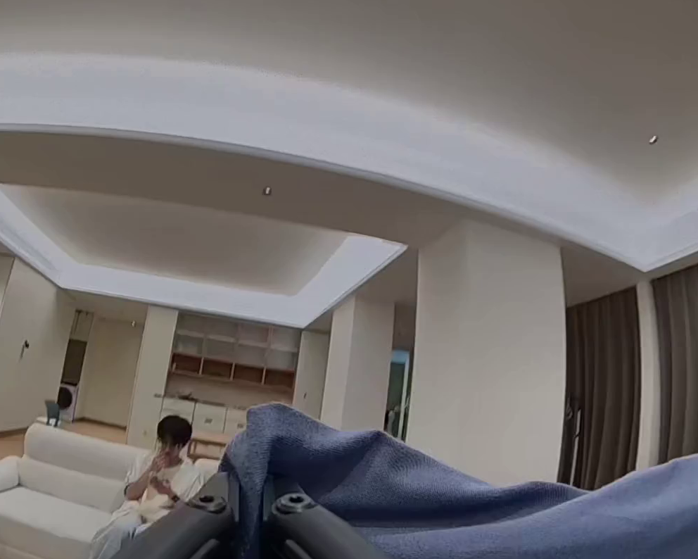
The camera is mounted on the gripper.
closer: point <587, 230> or point <495, 436> = Point <495, 436>.
which farther point <197, 186> vs point <65, 138> = Point <197, 186>.
point <283, 189> depth from viewpoint = 2.19 m.
distance camera to point <132, 191> = 2.24 m.
point <138, 176> camera distance = 2.06 m.
measured distance point <587, 230> to point <65, 138> = 3.33 m.
